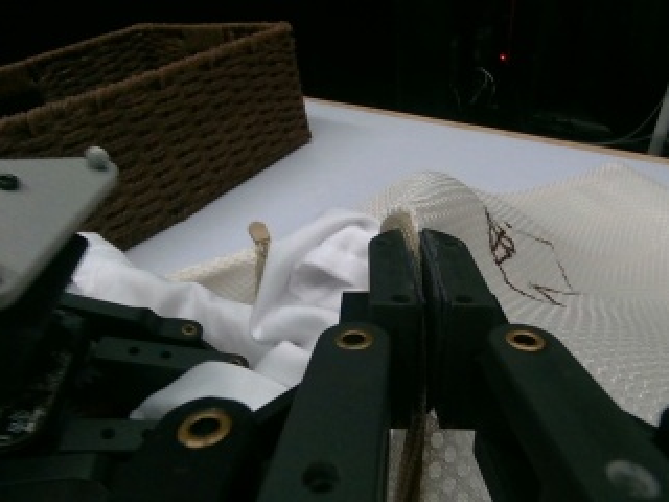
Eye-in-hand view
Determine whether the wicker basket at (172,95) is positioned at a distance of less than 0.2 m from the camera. no
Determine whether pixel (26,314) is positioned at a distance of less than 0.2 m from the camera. yes
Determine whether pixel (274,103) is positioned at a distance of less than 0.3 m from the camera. no
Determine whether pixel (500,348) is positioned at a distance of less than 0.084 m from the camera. yes
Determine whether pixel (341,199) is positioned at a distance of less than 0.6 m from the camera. yes
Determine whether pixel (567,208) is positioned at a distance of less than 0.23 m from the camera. no
